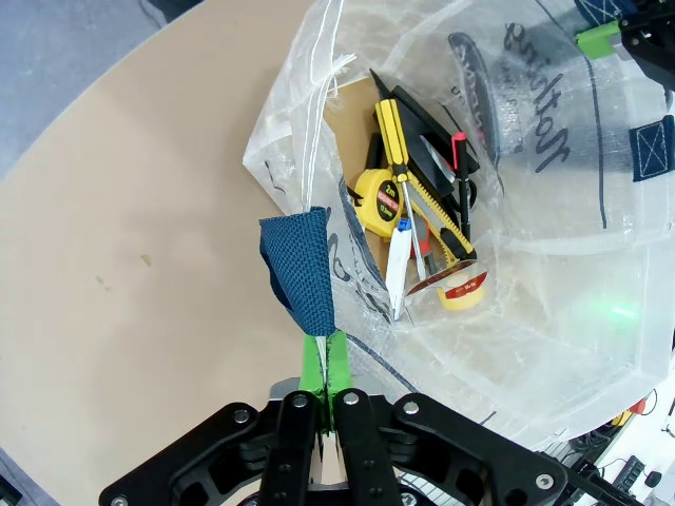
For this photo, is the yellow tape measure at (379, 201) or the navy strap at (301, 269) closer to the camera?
the navy strap

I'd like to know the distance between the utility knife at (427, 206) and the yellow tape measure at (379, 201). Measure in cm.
around 4 centimetres

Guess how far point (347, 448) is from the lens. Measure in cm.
around 9 centimetres

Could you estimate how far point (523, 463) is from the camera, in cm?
around 8 centimetres

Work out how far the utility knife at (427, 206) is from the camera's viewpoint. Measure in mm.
around 283 millimetres

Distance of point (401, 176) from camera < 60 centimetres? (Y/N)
Y

